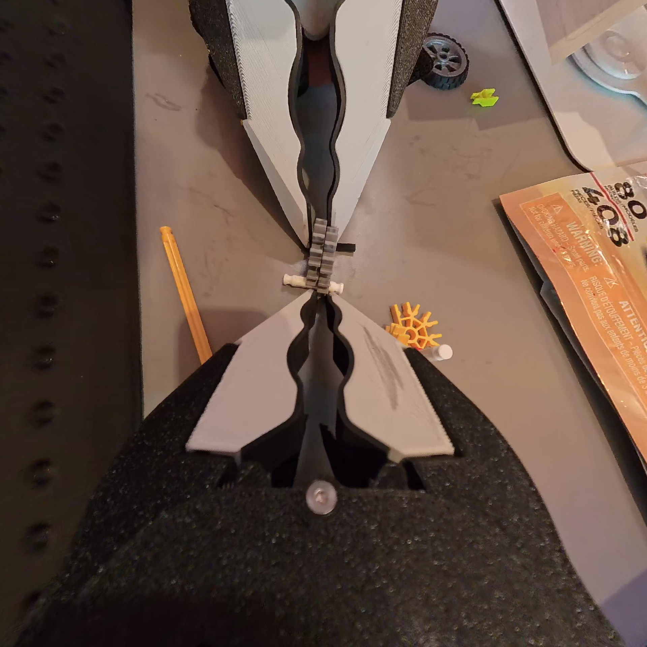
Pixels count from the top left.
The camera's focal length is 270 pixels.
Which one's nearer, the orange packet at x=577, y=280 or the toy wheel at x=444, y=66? orange packet
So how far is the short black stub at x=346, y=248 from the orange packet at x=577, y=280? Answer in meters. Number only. 0.145
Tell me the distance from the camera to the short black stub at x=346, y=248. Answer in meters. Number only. 0.161
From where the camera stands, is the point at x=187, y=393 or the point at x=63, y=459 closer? point at x=187, y=393
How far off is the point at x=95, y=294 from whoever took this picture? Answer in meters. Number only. 0.121
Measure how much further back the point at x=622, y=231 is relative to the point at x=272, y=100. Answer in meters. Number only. 0.074
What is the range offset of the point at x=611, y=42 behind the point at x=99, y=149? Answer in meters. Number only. 0.095
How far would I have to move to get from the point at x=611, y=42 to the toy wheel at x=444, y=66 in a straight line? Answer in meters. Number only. 0.163
